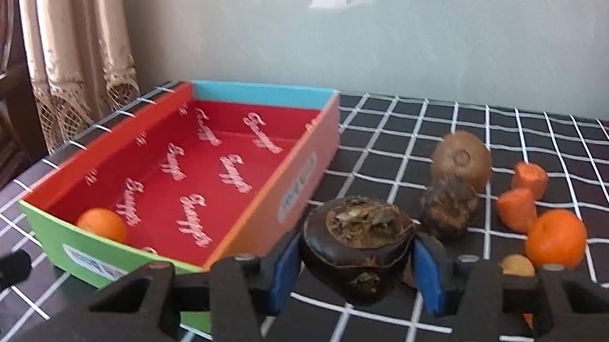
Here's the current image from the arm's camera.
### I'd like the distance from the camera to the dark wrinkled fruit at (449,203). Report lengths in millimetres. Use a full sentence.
Looking through the camera, the dark wrinkled fruit at (449,203) is about 267 millimetres away.

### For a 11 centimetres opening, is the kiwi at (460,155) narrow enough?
Yes

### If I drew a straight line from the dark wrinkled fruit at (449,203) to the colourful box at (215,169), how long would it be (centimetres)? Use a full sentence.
The estimated distance from the colourful box at (215,169) to the dark wrinkled fruit at (449,203) is 22.0 centimetres.

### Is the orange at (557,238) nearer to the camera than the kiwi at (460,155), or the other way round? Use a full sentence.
Of the orange at (557,238) and the kiwi at (460,155), the one nearer the lens is the orange.

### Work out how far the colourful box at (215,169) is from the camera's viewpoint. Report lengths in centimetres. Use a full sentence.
The colourful box at (215,169) lies at roughly 35.7 centimetres from the camera.

